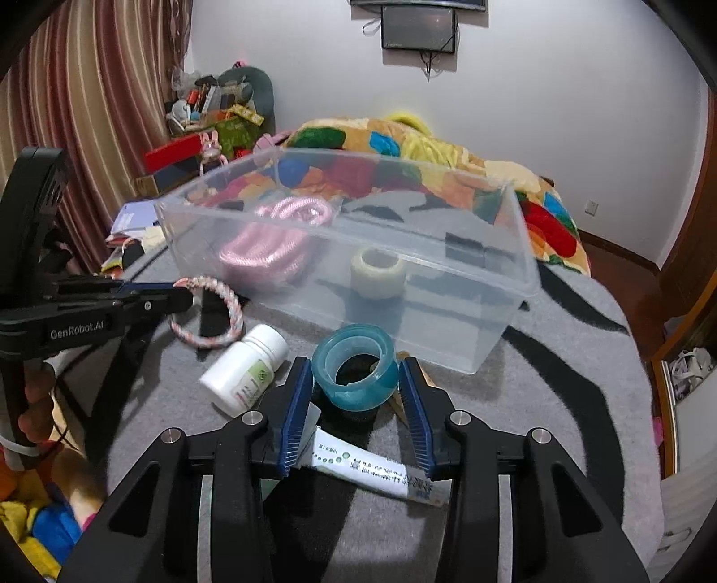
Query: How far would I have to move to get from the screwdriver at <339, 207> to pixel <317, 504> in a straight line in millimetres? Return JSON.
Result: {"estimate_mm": null}
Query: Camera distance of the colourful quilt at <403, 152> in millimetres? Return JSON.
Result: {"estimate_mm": 715}
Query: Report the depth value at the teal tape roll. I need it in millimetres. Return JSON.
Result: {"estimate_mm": 143}
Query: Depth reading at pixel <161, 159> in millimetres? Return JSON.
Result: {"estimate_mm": 876}
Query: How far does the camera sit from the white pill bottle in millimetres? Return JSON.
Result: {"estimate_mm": 126}
